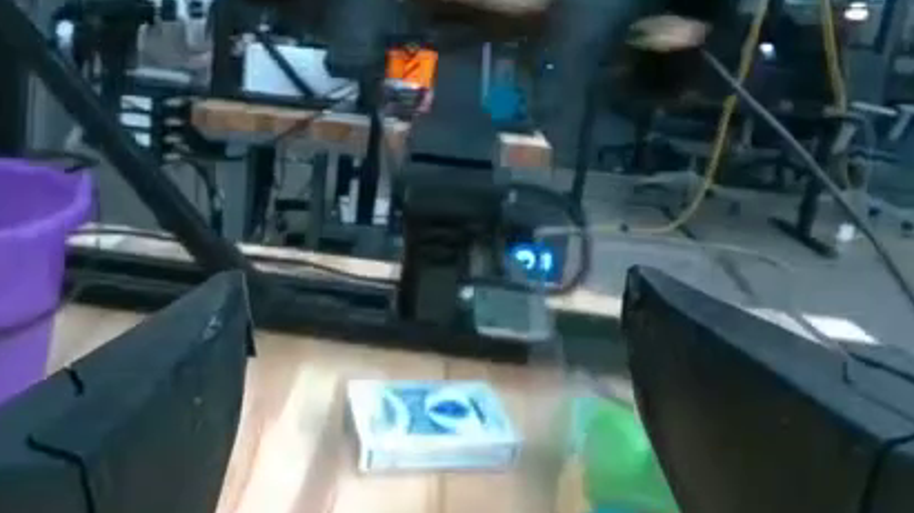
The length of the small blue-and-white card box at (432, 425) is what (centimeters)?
9.4
